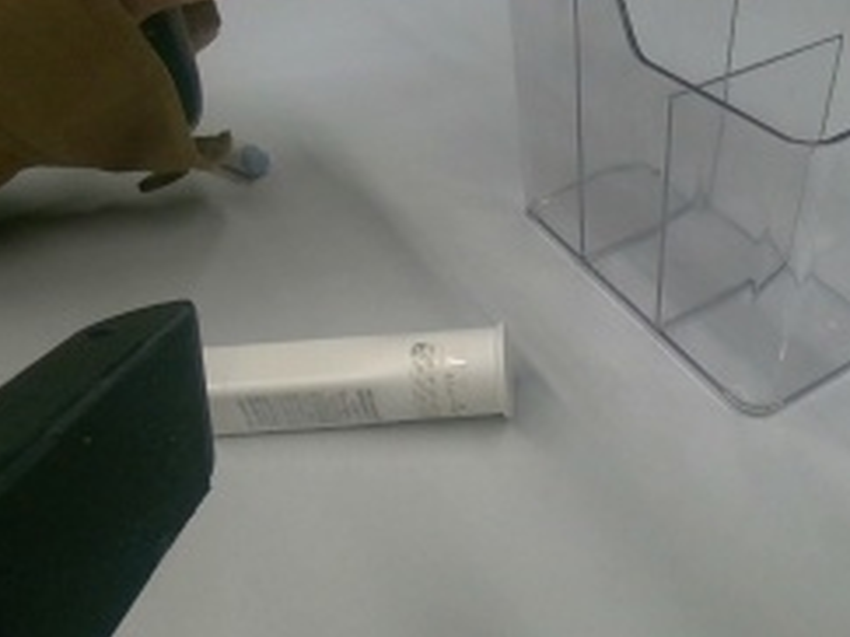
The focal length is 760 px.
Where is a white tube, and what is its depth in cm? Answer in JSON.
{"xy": [299, 386], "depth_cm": 20.4}
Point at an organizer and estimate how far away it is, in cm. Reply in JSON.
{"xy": [757, 246], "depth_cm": 17.9}
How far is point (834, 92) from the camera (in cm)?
21.2
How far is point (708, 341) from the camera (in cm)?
21.2
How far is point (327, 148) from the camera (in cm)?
34.0
